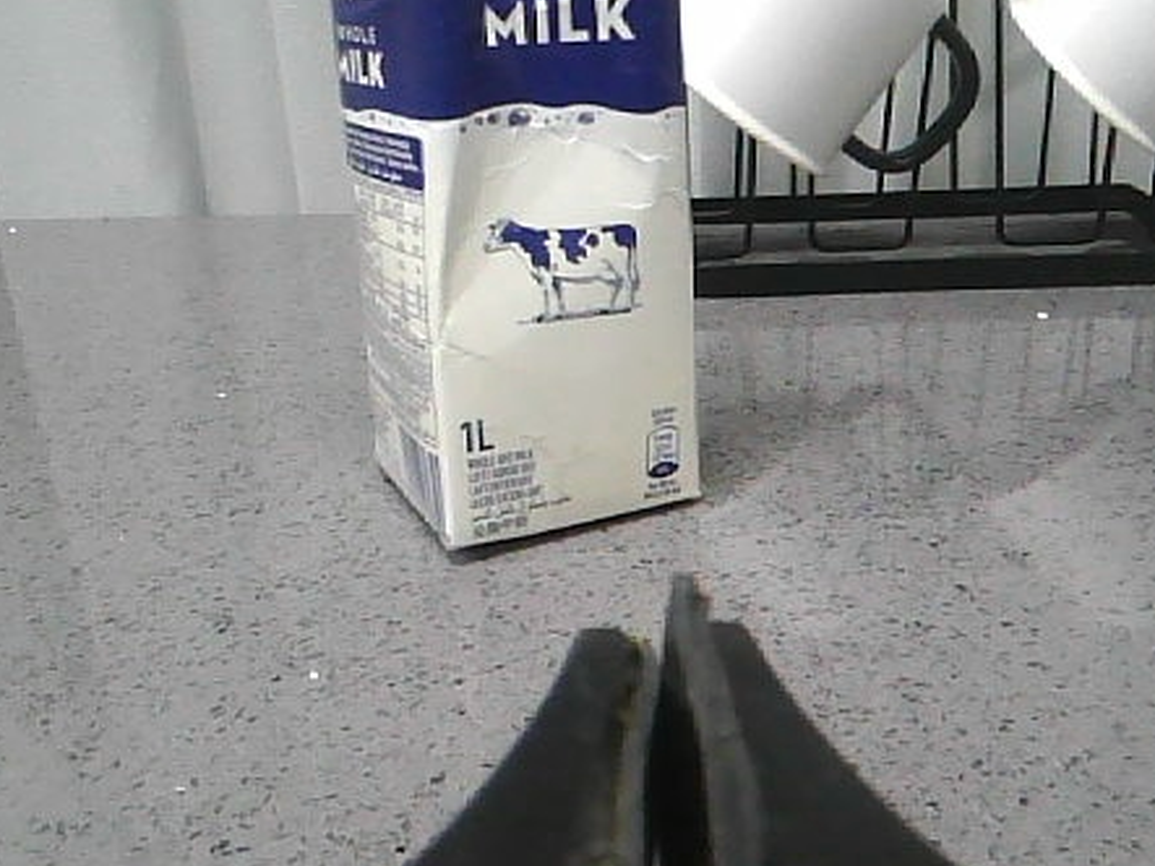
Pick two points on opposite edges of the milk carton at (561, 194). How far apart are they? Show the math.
True size ~ 8.8 cm
Edge pixels: (355, 201), (688, 191)
Size in the image = sqrt((688 - 355)**2 + (201 - 191)**2) = 333 px
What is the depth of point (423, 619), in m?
0.310
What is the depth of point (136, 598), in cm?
32.5
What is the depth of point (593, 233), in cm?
31.6
